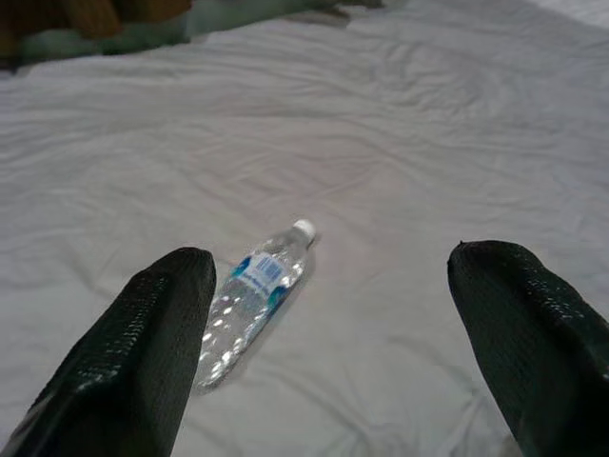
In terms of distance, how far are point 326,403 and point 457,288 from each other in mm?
253

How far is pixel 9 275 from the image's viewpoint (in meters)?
0.43

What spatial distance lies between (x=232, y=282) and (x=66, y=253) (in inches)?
8.95

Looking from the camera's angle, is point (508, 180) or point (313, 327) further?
point (508, 180)

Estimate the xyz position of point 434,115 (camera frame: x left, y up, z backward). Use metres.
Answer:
(-0.200, 0.180, -0.612)

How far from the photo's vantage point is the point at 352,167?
1.752 ft

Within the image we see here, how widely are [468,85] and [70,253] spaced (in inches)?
25.99

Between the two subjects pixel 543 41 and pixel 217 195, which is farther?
pixel 543 41

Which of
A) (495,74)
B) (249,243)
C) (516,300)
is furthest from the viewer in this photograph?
(495,74)

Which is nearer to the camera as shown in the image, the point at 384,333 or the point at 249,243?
the point at 384,333

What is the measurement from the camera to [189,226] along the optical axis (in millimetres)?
470

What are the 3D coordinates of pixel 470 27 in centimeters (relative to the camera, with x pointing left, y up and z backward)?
(-35.0, 43.8, -83.0)

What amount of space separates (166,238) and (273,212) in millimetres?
131

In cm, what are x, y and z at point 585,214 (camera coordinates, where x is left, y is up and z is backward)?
(-31.4, 1.6, -43.5)

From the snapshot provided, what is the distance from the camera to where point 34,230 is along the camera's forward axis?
1.580ft

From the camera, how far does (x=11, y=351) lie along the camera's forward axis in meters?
0.37

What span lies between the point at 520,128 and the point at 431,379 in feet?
1.38

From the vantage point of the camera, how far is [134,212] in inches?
19.39

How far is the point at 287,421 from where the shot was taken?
30.8 cm

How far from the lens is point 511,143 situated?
0.54 metres

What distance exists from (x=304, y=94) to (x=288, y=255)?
38.0cm

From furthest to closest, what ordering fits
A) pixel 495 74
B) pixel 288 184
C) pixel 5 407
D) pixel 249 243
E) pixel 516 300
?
pixel 495 74 > pixel 288 184 > pixel 249 243 > pixel 5 407 > pixel 516 300

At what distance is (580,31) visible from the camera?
30.85 inches
